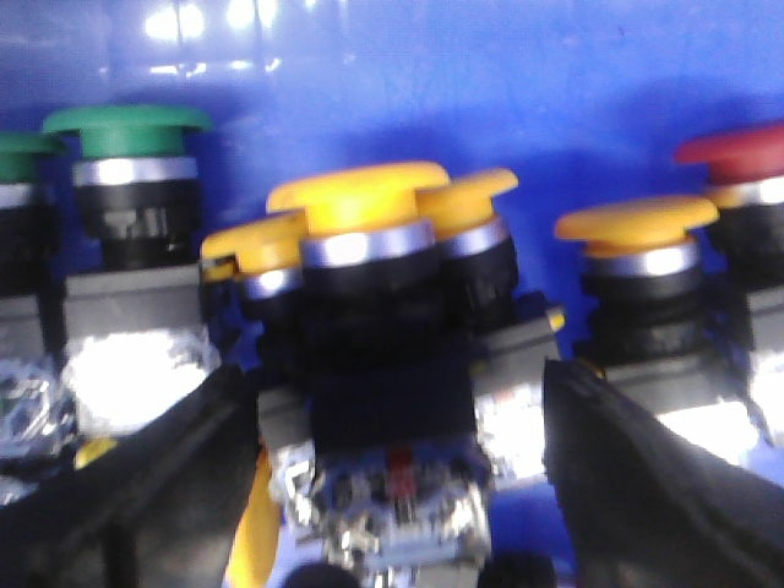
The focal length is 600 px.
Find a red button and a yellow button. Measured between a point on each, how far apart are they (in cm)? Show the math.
Red button: pixel (739, 156), depth ≈ 14.5 cm
Yellow button: pixel (458, 207), depth ≈ 14.5 cm
Gap in the image plane ≈ 6.8 cm
Depth gap = 14.5 − 14.5 = 0.0 cm
Straight-line distance = √(gap in the image plane² + depth gap²) = √(6.8² + 0.0²) = 6.8 cm
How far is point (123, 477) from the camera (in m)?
0.074
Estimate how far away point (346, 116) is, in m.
0.171
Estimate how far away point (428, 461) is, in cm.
11.8
